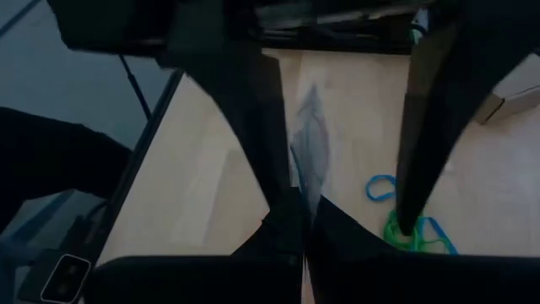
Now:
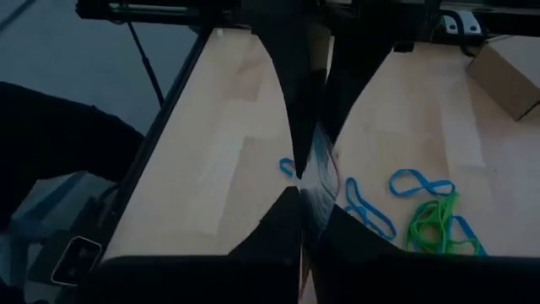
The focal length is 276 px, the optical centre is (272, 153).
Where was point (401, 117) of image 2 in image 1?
[375, 126]
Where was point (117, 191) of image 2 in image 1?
[106, 207]
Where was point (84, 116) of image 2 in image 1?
[72, 134]
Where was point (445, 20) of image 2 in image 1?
[413, 34]
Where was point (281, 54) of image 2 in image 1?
moved
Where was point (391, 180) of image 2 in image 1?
[367, 186]
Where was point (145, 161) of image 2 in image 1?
[132, 178]
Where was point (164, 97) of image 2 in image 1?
[151, 112]
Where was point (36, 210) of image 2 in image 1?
[23, 231]
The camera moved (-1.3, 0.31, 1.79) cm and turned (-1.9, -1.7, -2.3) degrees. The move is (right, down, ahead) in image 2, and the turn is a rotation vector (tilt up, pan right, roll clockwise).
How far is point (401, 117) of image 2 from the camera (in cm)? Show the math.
Match in image 1: (375, 126)
Lens distortion: small
Corrected for the turn = (375, 126) rotated by (1.9, 1.7, 2.3) degrees = (386, 121)
Shift in x = 386 - 401 = -15 px
Pixels from centre = 386 - 272 = 114 px
Depth = (focal length · move right - pixels from centre · move ahead) / shift = (276 · (-1.3) - 114 · 1.79) / (-15) = (-358.8 - 204.06) / (-15) = -562.86 / (-15) = 37.5 cm
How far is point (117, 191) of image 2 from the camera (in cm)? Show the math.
Match in image 1: (106, 207)
Lens distortion: small
Corrected for the turn = (106, 207) rotated by (1.9, 1.7, 2.3) degrees = (116, 190)
Shift in x = 116 - 117 = -1 px, too small to triangulate
Estimated depth ≈ 33.8 cm
